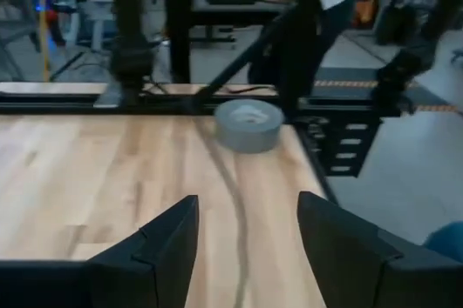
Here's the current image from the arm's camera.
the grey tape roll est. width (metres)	0.124
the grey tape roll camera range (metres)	0.569
